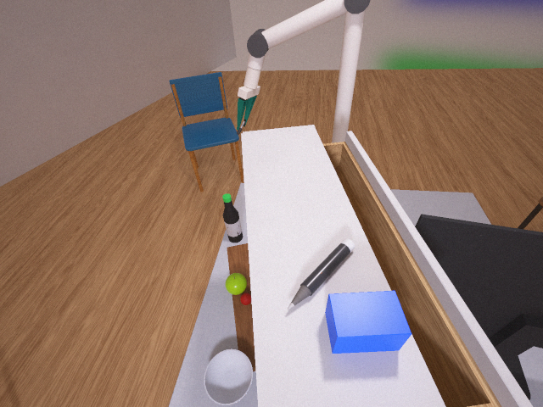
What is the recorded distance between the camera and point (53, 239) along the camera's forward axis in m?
2.138

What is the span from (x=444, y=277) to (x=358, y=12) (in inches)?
26.55

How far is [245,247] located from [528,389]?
2.999ft

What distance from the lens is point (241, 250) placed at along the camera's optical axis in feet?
3.556

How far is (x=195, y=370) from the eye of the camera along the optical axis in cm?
78.4

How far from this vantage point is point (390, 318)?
0.245 meters

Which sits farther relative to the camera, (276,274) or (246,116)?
(246,116)

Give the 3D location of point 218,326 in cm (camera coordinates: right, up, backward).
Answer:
(-17.0, -39.5, -87.2)

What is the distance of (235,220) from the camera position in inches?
40.47

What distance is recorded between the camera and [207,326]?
874 mm

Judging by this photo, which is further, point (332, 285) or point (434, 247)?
point (434, 247)

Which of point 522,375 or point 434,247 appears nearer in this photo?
point 434,247

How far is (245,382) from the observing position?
29.42 inches

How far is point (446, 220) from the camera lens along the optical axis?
474 millimetres

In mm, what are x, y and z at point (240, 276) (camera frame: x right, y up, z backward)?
(-105, -249, -927)

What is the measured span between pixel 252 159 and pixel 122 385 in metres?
1.527

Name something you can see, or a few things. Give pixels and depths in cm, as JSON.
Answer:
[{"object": "block", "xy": [366, 322], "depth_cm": 24.4}, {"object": "bottle", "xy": [232, 220], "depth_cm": 102.2}, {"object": "bowl", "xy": [228, 377], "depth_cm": 76.4}, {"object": "marker", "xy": [322, 271], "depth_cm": 31.2}]

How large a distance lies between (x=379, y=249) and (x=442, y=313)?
0.158 m
